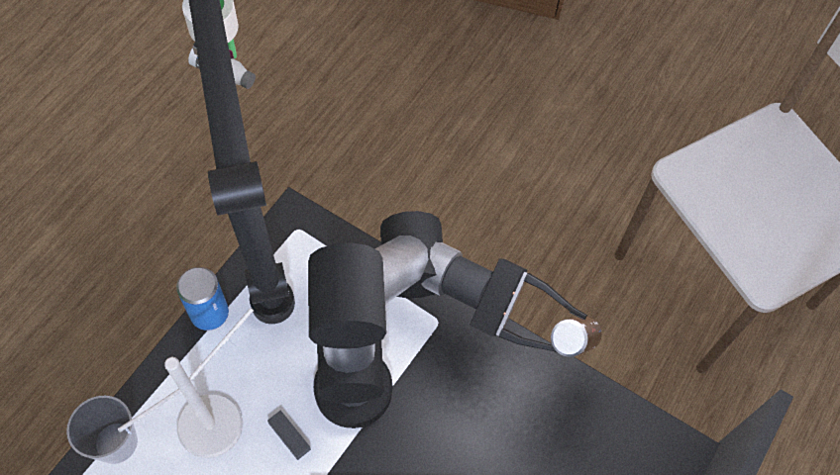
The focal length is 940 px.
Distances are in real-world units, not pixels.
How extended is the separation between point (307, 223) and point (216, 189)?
1.833 ft

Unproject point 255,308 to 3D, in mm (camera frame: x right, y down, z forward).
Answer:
(-279, 120, 1597)

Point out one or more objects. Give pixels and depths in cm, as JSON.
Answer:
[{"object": "can", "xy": [202, 298], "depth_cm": 150.8}, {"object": "cup", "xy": [101, 430], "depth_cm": 139.4}]

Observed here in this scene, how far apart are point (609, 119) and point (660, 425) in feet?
4.845

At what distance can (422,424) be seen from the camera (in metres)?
1.550

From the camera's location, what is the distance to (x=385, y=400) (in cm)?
152.9

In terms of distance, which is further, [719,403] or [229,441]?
[719,403]

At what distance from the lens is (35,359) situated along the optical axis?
246.9 centimetres

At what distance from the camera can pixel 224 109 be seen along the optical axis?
1236 mm

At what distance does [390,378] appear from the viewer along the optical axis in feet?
5.080

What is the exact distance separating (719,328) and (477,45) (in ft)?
3.746

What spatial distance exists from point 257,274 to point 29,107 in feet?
5.645

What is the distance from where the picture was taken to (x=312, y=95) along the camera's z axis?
2.875 meters

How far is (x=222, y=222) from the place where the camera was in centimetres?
266.8

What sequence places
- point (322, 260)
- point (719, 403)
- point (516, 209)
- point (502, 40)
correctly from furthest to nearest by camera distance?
point (502, 40) → point (516, 209) → point (719, 403) → point (322, 260)

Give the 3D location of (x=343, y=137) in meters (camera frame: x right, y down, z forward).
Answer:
(-0.229, -0.299, 2.809)

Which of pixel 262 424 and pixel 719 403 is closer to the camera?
pixel 262 424

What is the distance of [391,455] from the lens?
60.04 inches
